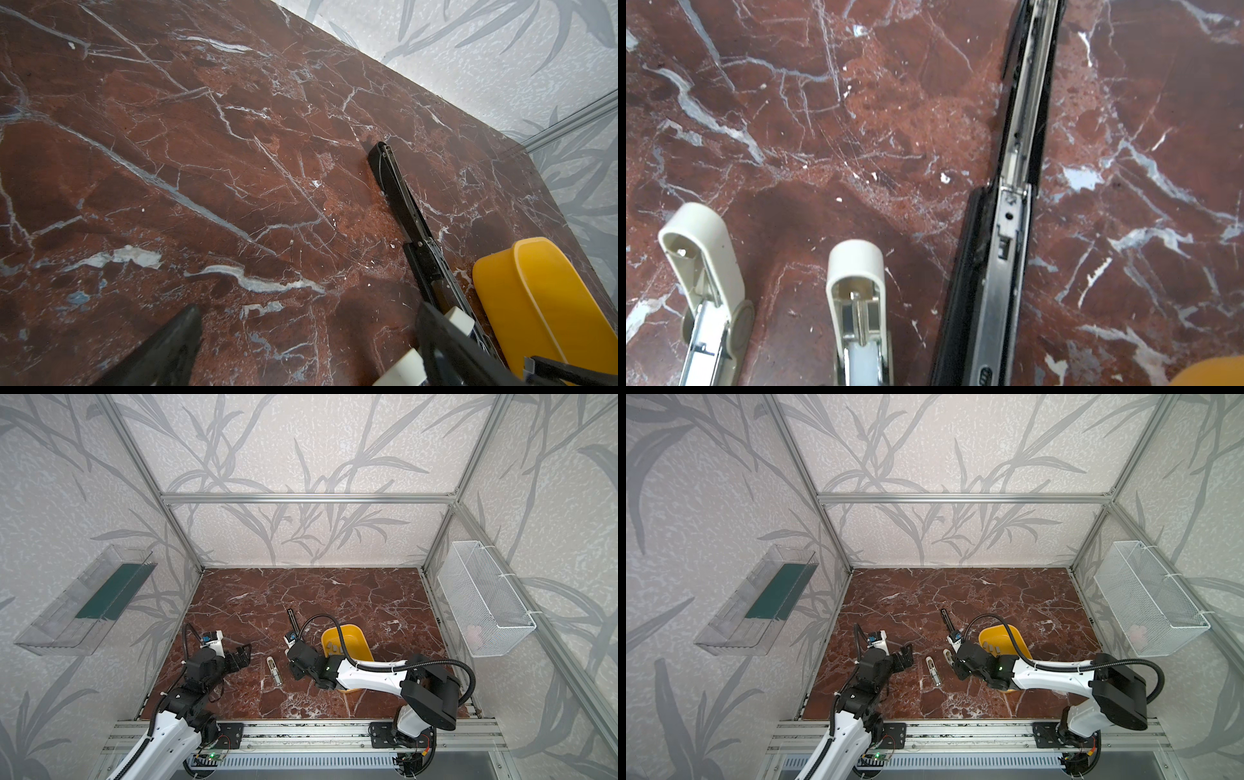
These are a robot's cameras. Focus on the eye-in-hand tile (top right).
Question: Is the surface at (1221,160) at a shallower depth than the long black stapler at (1011,214)?
Answer: no

Question: Is the surface at (1130,314) at a shallower depth than the surface at (942,351)?
Answer: no

Question: Is the surface at (1165,40) at a shallower depth than the surface at (799,94)?
Answer: no

Question: What's the camera depth reading for the surface at (747,225)? No need to be exact.
Answer: The surface at (747,225) sits about 7 inches away.

Question: Checking: how far is the surface at (635,203) from my camera right now? No need to be exact.
Answer: It's 7 inches away.

Question: Give me the direct distance from the long black stapler at (1011,214) to the surface at (1130,314). No need to be exact.
Answer: Roughly 3 inches in a straight line.

